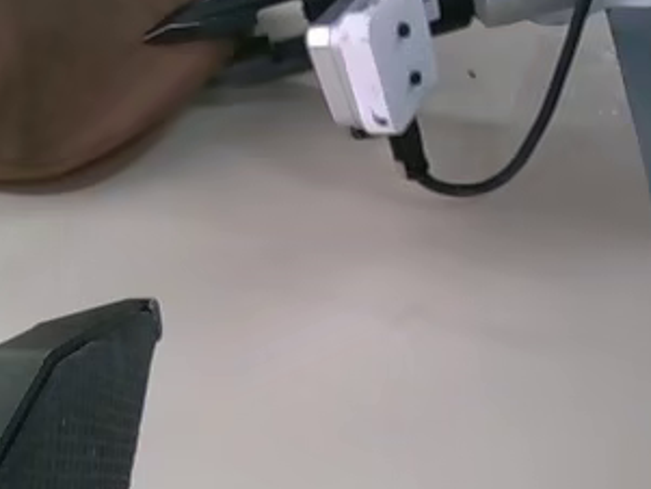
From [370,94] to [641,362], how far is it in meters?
0.147

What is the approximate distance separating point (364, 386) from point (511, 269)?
85 mm

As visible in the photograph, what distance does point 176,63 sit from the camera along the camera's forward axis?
35.8cm

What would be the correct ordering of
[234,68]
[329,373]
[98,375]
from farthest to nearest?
[234,68] > [329,373] > [98,375]

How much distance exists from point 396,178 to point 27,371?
1.004 ft

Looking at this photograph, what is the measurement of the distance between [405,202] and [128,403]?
0.919 feet

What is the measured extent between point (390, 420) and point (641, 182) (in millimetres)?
175

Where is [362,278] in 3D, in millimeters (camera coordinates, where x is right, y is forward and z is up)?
(15, 338, -13)

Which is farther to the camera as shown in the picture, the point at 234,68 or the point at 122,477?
the point at 234,68

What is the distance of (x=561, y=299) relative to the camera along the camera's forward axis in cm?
34.1

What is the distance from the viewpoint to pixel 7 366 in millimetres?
77

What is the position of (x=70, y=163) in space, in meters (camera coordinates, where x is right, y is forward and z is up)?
(-0.100, 0.342, 0.032)

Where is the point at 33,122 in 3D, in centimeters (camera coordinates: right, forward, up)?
(-11.0, 33.1, 4.6)

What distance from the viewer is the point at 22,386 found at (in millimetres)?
73

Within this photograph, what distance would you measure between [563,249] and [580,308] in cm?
3.0

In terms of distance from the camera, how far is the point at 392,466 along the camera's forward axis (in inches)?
11.27

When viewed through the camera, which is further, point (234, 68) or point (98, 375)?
point (234, 68)

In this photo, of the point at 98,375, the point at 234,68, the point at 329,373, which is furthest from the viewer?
the point at 234,68

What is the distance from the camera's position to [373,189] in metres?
0.368

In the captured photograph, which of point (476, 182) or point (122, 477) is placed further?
point (476, 182)

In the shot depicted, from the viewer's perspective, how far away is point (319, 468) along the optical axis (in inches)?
11.13

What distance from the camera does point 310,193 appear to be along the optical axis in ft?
1.196

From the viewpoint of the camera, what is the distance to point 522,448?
0.296m
